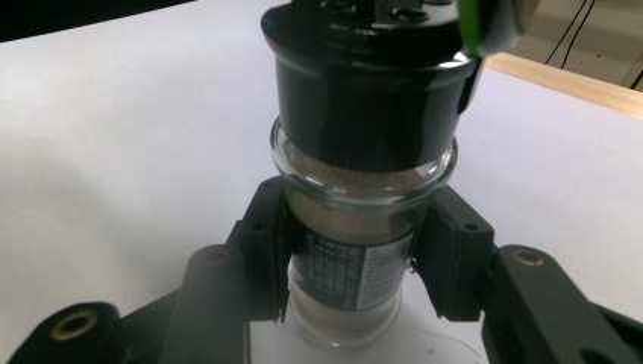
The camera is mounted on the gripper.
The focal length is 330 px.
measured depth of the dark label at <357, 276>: 2.9 in
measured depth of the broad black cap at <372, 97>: 1.8 in
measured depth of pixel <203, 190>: 6.7 in
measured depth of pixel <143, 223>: 6.1 in
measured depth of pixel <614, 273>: 5.3 in
